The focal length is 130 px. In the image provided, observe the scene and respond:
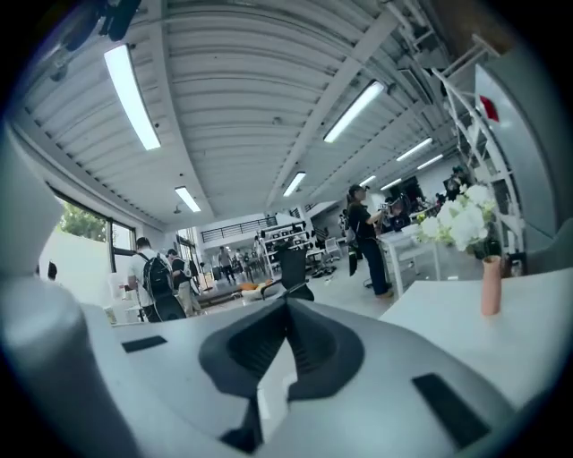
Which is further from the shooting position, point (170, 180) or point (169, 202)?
point (169, 202)

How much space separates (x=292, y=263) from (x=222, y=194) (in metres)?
2.98

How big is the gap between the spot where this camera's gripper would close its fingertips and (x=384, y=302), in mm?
2004

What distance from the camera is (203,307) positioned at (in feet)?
10.46

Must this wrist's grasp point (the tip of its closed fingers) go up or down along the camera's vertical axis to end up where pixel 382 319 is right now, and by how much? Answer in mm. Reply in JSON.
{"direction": "down", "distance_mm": 222}

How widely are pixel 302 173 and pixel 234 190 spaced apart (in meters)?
1.90

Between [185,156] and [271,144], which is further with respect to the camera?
[271,144]

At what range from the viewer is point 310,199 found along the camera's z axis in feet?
14.82

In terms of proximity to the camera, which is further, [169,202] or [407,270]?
[169,202]

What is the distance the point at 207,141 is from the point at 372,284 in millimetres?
3220

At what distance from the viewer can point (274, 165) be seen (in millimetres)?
2989

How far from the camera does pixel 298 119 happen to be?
1821 mm

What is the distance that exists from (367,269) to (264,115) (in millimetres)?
3583

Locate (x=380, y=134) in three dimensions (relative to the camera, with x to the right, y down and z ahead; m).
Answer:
(2.240, -2.336, 2.456)

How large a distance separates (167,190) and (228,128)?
1943 millimetres

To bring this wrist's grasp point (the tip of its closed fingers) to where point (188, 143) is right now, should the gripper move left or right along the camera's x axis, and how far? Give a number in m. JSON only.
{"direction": "left", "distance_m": 1.484}

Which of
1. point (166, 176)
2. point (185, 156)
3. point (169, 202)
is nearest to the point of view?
point (185, 156)

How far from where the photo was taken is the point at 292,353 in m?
1.10

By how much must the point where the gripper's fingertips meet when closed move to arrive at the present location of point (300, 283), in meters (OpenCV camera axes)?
(0.139, 0.491, 1.260)

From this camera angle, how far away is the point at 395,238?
130.9 cm

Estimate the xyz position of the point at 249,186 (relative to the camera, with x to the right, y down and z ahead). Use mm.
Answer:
(-1060, -1243, 3547)

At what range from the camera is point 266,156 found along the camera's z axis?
8.457 feet

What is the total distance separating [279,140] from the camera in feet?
7.31

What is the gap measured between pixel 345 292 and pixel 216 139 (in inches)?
130.08

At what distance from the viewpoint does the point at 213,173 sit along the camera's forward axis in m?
2.50

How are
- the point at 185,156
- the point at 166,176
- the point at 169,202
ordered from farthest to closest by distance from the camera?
the point at 169,202
the point at 166,176
the point at 185,156

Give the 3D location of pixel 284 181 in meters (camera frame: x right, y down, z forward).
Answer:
(-0.097, -1.380, 3.563)
